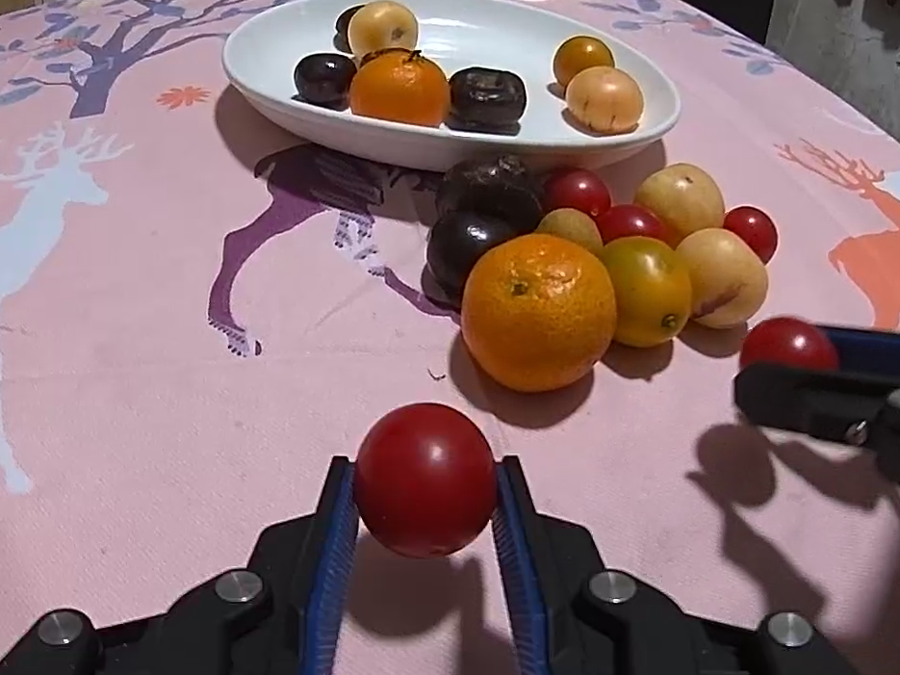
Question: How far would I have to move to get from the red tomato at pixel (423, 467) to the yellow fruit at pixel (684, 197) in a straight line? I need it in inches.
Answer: About 6.7 inches.

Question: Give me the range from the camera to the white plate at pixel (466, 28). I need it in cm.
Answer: About 38.9 centimeters.

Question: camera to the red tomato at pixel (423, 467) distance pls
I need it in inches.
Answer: About 4.2 inches.

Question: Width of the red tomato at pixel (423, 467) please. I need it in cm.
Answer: About 2.7 centimeters.

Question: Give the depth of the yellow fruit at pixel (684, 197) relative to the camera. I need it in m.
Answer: About 0.214 meters.

